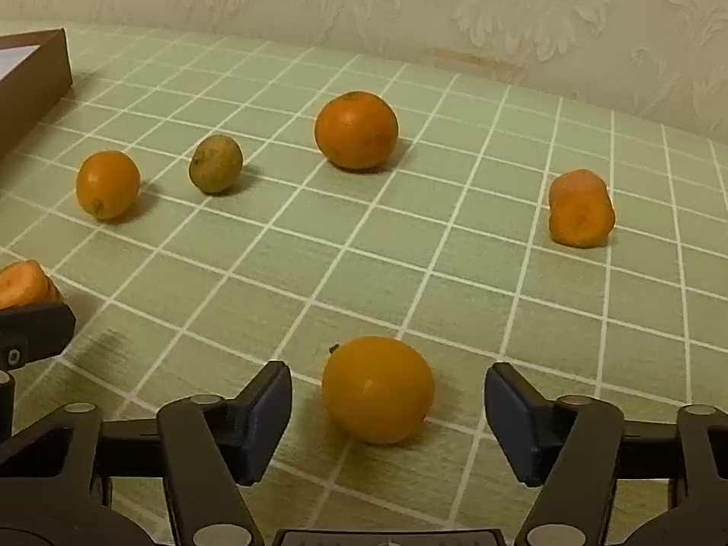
From the image, the width of the orange @ (x=358, y=125) is estimated at 4.3 centimeters.
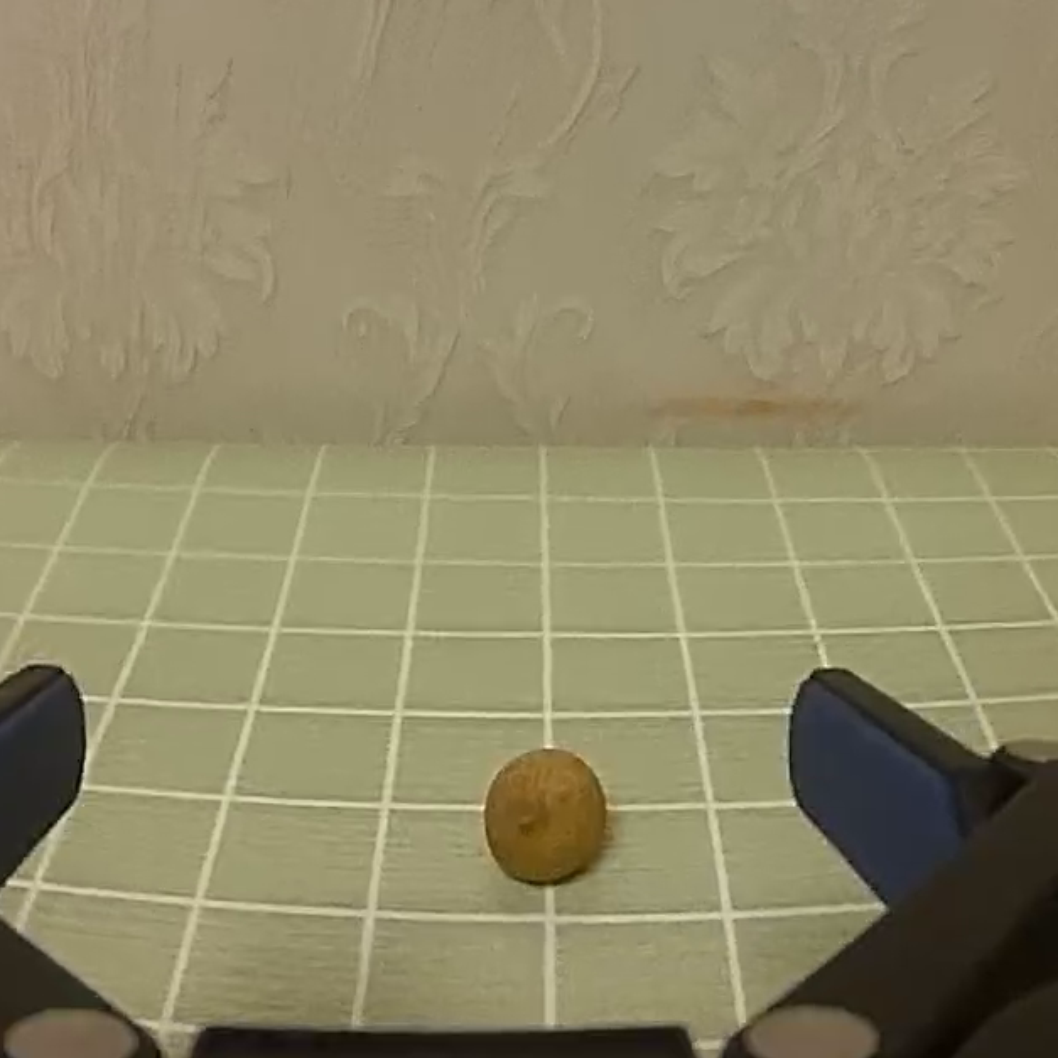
From the image, the width of the small round tan fruit @ (x=545, y=805) is estimated at 2.6 centimeters.
